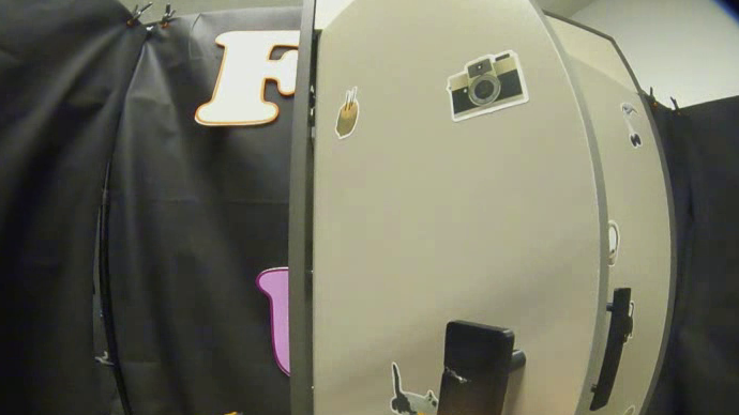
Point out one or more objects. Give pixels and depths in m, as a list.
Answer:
- cabinet (302, 201): 0.308 m

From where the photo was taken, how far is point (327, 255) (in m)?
0.28

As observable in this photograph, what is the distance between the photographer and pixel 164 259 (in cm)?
58.3

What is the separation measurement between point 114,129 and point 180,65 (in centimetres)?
23.7

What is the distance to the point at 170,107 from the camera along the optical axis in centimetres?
64.8

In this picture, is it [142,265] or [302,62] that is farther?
[142,265]

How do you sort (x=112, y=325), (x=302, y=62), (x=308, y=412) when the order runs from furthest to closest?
(x=112, y=325), (x=302, y=62), (x=308, y=412)

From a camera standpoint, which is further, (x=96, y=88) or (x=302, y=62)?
(x=96, y=88)

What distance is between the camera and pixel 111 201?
0.55 metres

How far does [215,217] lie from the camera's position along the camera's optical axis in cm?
62.2

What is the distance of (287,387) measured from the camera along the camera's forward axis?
0.58m

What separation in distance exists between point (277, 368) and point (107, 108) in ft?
2.37

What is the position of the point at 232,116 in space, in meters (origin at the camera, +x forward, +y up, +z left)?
(0.651, 0.227, 0.272)

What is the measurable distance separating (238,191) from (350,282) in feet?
1.52

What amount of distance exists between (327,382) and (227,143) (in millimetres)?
566

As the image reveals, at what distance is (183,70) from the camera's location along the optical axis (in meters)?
0.66

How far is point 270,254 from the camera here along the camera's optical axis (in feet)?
2.04

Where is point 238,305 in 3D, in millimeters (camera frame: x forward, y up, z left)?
(598, -209, 253)
